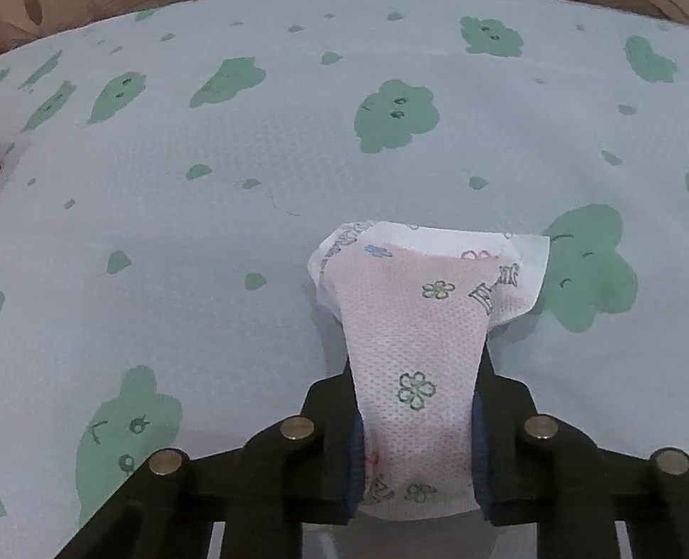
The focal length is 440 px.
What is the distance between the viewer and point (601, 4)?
0.928ft

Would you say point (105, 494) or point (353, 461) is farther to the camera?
point (105, 494)

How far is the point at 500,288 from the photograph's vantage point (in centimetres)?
12.4

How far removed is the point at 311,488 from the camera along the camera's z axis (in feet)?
0.24

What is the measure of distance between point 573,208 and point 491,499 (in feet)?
0.47

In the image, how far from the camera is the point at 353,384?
0.352ft

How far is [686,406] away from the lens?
0.11 m

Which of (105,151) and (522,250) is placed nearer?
(522,250)

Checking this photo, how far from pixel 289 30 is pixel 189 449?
29.9 centimetres

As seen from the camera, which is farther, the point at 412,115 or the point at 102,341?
the point at 412,115

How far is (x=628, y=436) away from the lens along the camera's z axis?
0.366 ft

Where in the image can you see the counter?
(279, 148)

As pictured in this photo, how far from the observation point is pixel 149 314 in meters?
0.17

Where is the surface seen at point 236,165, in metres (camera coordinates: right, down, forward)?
(-0.056, -0.056, 0.211)

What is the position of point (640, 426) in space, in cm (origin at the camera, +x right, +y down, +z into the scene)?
(9.2, 5.1, 11.2)

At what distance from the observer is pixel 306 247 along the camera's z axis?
175 mm

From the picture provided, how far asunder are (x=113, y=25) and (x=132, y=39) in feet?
0.26

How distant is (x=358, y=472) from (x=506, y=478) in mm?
28
